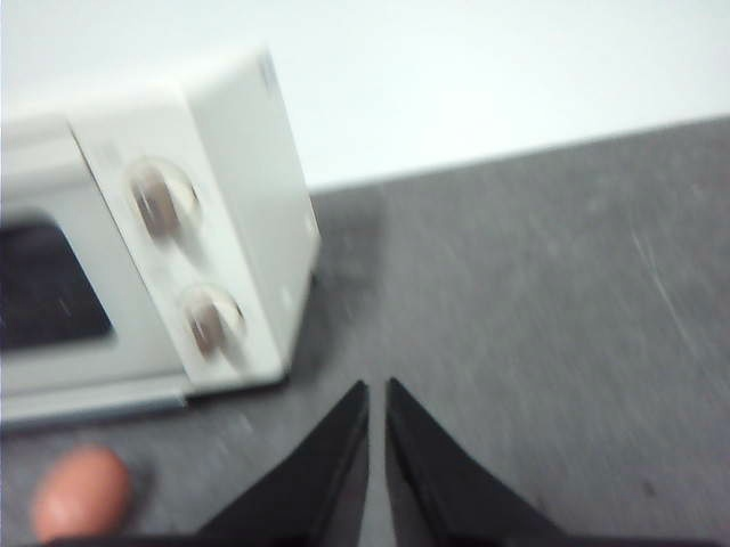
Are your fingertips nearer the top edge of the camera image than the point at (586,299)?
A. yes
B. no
B

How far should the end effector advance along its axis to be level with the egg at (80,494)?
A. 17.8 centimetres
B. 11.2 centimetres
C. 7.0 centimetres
B

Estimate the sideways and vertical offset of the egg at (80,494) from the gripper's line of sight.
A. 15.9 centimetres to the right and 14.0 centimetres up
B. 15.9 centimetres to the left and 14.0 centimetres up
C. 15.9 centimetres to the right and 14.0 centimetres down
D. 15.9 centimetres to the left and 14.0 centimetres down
D

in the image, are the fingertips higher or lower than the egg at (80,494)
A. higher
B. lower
A

